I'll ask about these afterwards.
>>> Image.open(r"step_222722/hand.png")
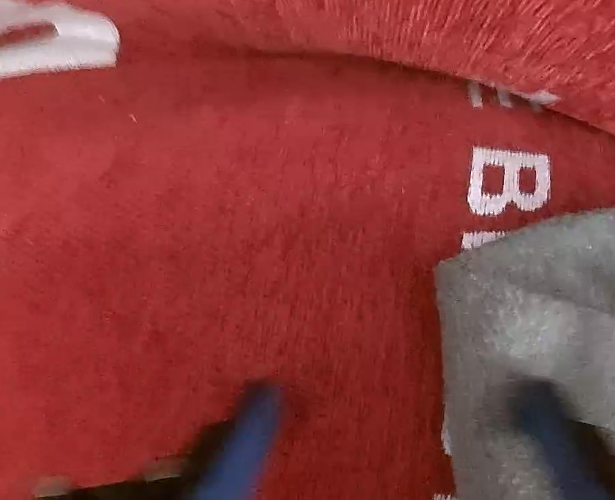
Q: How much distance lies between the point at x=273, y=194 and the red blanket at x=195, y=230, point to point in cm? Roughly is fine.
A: 3
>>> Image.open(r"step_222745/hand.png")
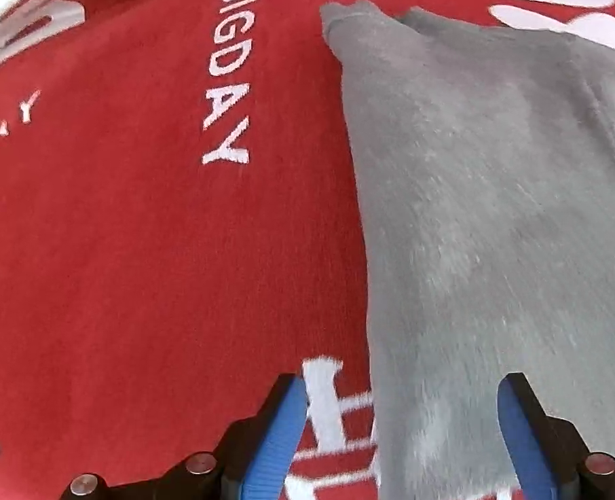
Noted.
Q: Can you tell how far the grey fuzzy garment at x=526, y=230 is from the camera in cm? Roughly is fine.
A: 19
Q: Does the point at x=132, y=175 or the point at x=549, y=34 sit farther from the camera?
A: point at x=132, y=175
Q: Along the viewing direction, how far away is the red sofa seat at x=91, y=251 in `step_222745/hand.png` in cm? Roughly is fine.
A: 30
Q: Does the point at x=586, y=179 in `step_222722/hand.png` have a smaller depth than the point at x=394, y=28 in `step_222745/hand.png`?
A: Yes.
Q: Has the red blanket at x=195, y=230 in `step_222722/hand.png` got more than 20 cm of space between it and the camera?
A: No.
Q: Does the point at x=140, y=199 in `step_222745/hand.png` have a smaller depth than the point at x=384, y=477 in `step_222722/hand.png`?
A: No.
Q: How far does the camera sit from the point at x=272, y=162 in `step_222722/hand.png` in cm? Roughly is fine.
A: 15
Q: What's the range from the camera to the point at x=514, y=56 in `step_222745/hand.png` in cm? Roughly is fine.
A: 22
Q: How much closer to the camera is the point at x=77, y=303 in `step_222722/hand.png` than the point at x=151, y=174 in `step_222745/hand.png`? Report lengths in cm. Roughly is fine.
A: 16
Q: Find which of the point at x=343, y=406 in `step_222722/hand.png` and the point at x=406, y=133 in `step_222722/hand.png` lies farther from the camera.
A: point at x=406, y=133 in `step_222722/hand.png`
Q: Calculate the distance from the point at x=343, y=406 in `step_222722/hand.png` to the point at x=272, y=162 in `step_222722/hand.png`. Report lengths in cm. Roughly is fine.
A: 9
